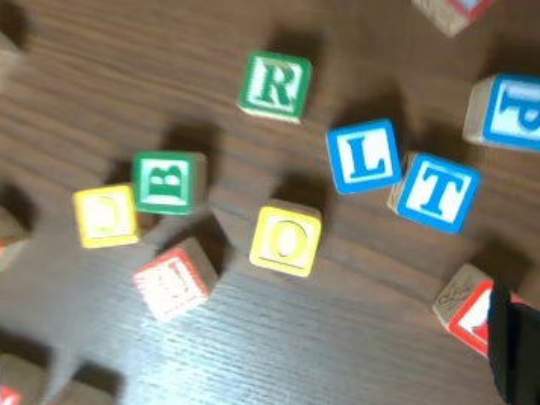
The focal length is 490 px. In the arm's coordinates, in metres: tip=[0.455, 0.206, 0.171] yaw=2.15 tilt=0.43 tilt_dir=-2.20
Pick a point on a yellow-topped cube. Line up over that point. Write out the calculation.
Yellow-topped cube: pixel (289, 221)
Spot straight below the gripper: (280, 244)
Gap right in the image ≈ 0.004 m
Gap up in the image ≈ 0.012 m
Image right, in the arm's axes = (cos(yaw), sin(yaw)) = (cos(2.15), sin(2.15)) = (-0.547, 0.837)
Image up, in the arm's axes = (-sin(yaw), cos(yaw)) = (-0.837, -0.547)
Move = gap right × image right + gap up × image up = 0.004 × (-0.547, 0.837) + 0.012 × (-0.837, -0.547) = (-0.012, -0.003) m
Target = tip + move = (0.455, 0.206) + (-0.012, -0.003) = (0.443, 0.203) m
Distance to move = √((-0.012)² + (-0.003)²) = 0.012 m
Lined up before moving (within 0.02 m)? 0.012 < 0.02, so yes
